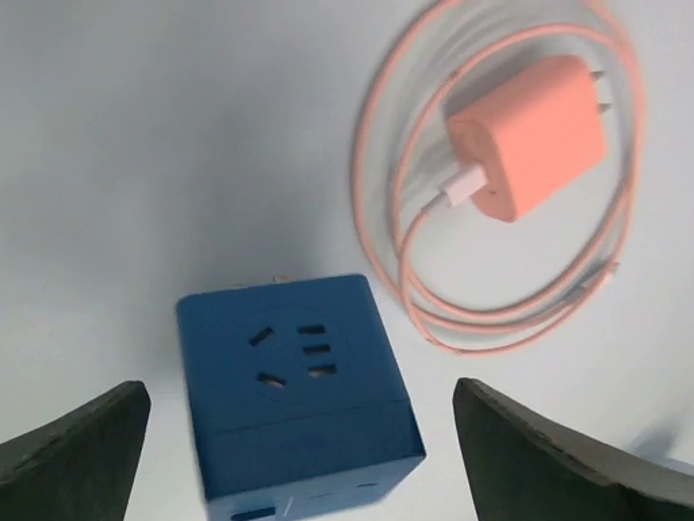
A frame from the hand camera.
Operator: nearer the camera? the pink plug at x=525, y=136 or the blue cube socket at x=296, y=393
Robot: blue cube socket
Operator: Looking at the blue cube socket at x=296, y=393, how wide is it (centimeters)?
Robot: 5.3
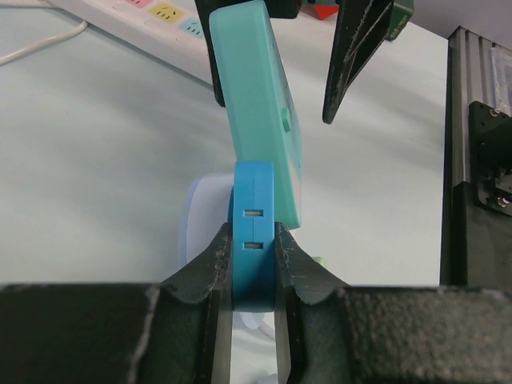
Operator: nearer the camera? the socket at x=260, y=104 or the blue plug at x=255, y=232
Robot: blue plug
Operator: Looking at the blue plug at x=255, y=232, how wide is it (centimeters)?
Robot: 1.6
